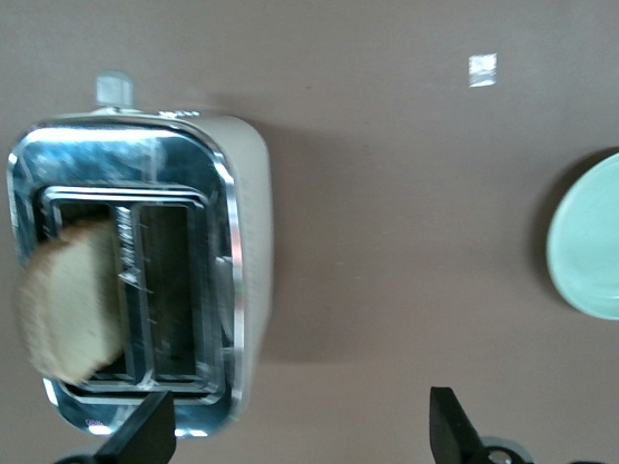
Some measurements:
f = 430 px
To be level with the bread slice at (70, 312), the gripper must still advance 11 centimeters.
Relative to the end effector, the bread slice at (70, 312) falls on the left.
